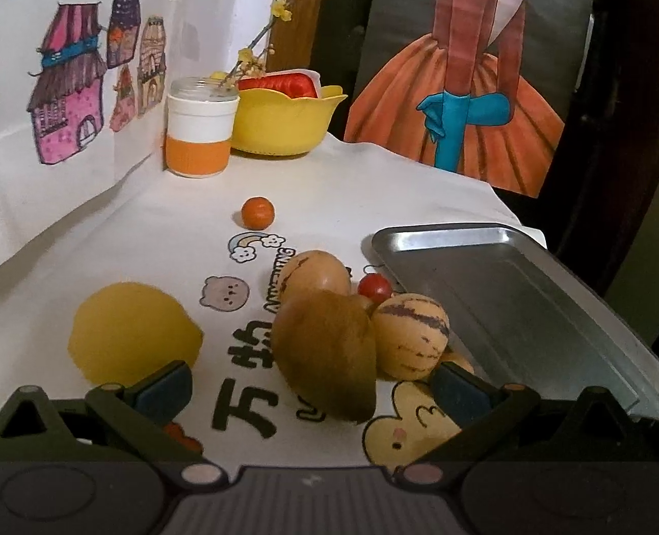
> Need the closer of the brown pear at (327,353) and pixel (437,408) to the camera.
The brown pear at (327,353)
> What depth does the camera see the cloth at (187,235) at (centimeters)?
30.3 cm
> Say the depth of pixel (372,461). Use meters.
0.165 m
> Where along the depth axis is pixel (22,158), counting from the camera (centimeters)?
16.6 cm
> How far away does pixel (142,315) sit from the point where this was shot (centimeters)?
14.8 cm
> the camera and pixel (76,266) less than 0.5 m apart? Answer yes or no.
Yes
